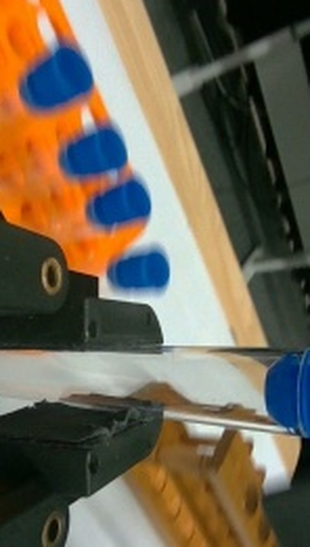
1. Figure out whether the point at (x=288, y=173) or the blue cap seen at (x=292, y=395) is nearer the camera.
the blue cap seen at (x=292, y=395)
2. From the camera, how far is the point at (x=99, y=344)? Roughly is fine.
79 mm
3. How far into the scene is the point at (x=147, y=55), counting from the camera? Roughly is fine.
426 mm
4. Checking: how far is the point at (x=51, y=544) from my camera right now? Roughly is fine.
64 mm
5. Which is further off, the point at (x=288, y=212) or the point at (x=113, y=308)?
the point at (x=288, y=212)
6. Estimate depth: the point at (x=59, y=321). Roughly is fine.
77 mm
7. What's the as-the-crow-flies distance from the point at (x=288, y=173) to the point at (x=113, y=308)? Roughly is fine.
1781 mm
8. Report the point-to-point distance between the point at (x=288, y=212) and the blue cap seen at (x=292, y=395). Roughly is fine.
2343 mm
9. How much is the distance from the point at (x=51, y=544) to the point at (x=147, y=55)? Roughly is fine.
429 mm
